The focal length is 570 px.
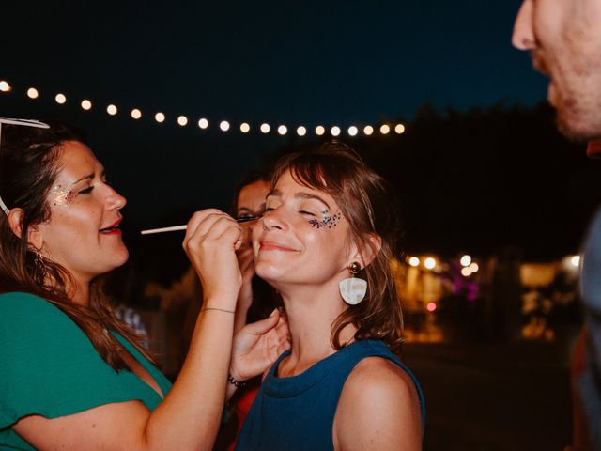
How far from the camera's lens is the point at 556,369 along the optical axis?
37.8 ft

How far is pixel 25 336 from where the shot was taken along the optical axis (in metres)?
1.66

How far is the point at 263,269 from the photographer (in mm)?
2174

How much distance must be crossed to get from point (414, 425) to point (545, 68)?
1115 millimetres

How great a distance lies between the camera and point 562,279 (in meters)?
15.8

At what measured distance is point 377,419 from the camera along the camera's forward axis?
1.70 m

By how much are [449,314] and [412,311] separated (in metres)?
6.39

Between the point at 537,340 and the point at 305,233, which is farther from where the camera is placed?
the point at 537,340

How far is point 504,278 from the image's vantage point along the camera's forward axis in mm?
17891

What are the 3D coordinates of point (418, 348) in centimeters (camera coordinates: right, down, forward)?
(310, 322, 1509)

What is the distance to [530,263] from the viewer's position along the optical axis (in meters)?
22.8

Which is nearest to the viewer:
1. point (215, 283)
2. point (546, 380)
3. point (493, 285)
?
point (215, 283)

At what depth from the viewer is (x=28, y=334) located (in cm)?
166

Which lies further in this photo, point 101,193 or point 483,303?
point 483,303

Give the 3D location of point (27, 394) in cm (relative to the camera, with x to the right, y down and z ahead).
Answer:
(-76, 47, 159)

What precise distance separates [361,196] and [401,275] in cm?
60

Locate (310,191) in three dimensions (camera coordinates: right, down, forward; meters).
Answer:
(0.04, -0.14, 2.30)

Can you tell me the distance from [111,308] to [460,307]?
1539 cm

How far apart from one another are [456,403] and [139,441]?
794 cm

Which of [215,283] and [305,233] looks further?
[305,233]

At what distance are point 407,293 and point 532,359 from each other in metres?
14.8

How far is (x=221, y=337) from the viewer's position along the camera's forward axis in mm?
1769

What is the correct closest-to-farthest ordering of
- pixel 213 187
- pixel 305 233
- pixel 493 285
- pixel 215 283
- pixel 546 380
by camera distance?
pixel 215 283 < pixel 305 233 < pixel 546 380 < pixel 213 187 < pixel 493 285
